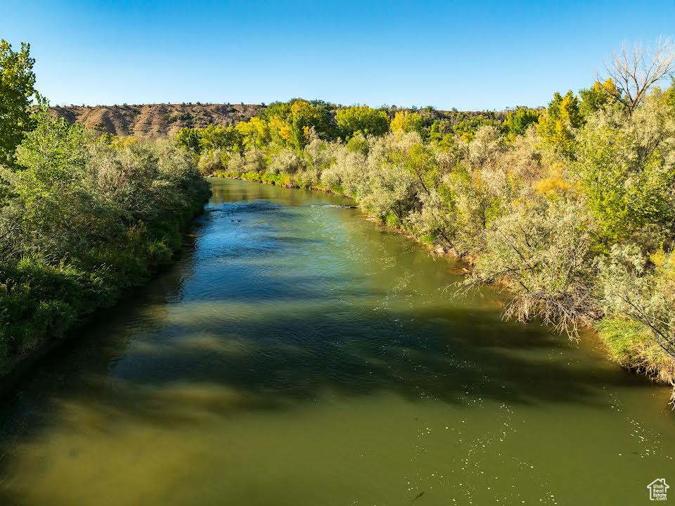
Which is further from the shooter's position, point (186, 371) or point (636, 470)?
point (186, 371)

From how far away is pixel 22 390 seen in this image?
13461 mm

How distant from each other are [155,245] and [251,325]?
12.1m

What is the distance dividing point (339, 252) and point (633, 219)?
18.3 metres

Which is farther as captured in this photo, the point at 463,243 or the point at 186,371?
the point at 463,243

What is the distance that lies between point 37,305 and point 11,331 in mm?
1476

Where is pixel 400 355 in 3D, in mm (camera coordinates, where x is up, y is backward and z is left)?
(-4106, -15688, -2534)

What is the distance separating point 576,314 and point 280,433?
1324 cm

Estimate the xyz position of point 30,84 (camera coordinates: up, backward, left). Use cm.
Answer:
(603, -1397, 1101)

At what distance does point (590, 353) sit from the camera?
611 inches

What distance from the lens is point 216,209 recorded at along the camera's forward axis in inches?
1991

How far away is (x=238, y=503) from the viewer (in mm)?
9359

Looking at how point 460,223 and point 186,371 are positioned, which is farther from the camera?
point 460,223

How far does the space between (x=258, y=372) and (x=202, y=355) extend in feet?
8.89

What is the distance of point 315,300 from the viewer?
2091cm

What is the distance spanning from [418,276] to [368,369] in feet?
36.9

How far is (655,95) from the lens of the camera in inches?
1237

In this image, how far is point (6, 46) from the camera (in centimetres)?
1340

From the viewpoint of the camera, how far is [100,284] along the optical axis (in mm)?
19141

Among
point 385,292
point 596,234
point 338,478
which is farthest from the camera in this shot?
point 385,292

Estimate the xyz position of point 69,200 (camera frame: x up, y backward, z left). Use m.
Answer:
(2.73, -20.16, 13.84)

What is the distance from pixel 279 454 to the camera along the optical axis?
35.6ft

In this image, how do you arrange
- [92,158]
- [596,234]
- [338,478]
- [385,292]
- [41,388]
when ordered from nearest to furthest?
[338,478], [41,388], [596,234], [385,292], [92,158]
